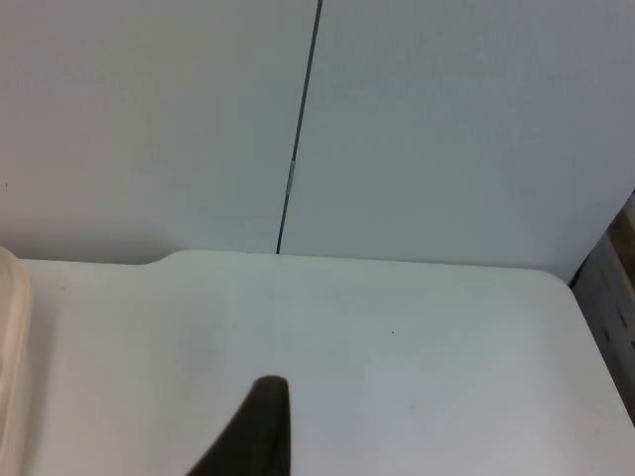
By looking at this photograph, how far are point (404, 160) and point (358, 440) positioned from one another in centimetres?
29.3

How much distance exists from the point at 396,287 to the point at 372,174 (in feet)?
0.504

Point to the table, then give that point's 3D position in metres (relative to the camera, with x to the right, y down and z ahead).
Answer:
[397, 358], at (0.088, 0.113, 0.661)

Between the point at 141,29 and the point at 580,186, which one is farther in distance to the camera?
the point at 580,186

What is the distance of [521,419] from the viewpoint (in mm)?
630

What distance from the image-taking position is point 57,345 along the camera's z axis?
0.604 meters

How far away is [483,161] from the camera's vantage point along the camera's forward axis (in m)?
0.658

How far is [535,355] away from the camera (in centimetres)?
69.5

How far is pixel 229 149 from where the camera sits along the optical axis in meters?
0.620

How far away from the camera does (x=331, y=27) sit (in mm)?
531

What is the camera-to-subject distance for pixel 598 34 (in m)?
0.556

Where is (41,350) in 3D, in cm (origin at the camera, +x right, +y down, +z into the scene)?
(-26.9, 9.3, 59.6)

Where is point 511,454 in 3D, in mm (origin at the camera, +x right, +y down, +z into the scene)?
(191, 196, 599)

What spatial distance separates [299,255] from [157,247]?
0.170 m

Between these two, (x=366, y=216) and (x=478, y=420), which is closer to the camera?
(x=478, y=420)

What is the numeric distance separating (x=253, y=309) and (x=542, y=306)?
358 millimetres

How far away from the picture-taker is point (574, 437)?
0.625 meters

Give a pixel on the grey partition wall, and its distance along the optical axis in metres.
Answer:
[446,119], 0.613 metres

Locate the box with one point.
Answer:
[11, 328]

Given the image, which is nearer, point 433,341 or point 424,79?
point 424,79
